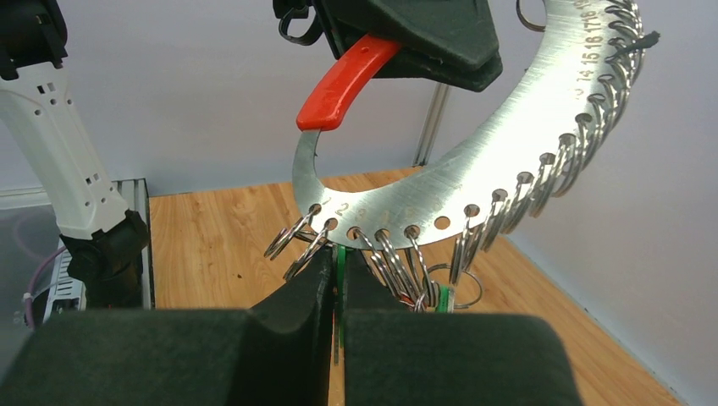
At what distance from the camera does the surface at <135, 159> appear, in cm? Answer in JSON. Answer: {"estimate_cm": 74.4}
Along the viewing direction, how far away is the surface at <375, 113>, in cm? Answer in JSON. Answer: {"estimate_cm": 93.5}
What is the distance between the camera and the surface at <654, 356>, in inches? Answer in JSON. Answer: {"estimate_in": 23.8}
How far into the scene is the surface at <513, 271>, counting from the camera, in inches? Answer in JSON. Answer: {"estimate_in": 29.2}
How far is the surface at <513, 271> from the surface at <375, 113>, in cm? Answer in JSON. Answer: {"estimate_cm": 49.6}
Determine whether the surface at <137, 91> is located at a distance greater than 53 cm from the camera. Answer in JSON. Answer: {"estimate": true}
